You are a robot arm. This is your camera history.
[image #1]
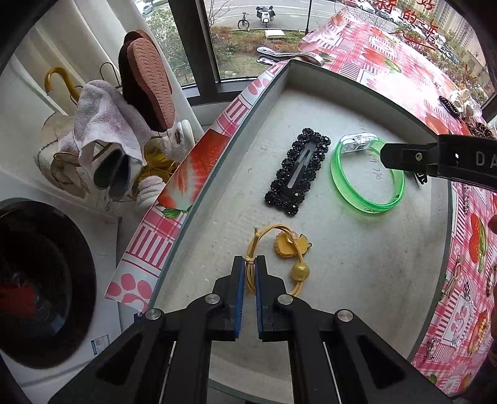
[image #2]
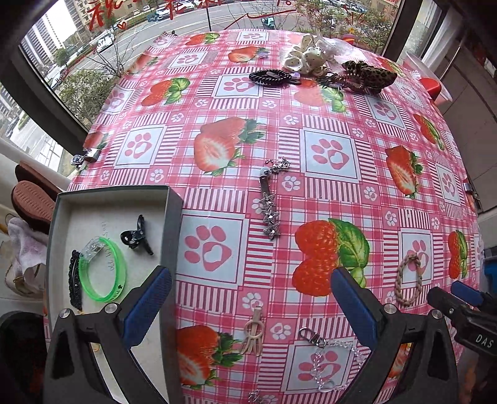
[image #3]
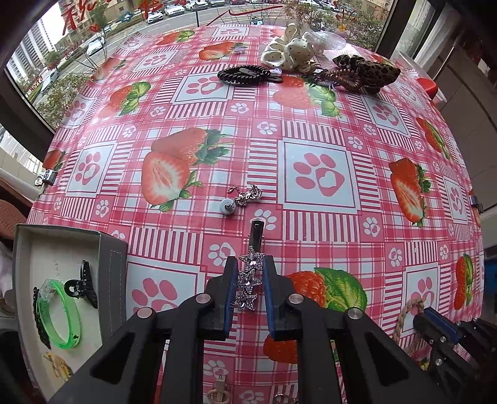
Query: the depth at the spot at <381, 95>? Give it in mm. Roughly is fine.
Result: About 220 mm.
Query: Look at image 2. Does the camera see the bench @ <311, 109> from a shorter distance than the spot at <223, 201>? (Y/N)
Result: N.
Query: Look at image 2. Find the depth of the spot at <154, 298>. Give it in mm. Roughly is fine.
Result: About 84 mm.
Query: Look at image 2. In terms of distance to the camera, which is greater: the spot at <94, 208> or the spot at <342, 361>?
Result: The spot at <94, 208>.
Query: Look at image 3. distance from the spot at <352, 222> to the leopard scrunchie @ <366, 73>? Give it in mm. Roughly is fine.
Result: About 220 mm.
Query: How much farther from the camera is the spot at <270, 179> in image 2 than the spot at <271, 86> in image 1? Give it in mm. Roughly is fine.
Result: 58 mm.
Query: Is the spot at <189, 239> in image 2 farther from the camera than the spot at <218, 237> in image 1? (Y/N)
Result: Y.
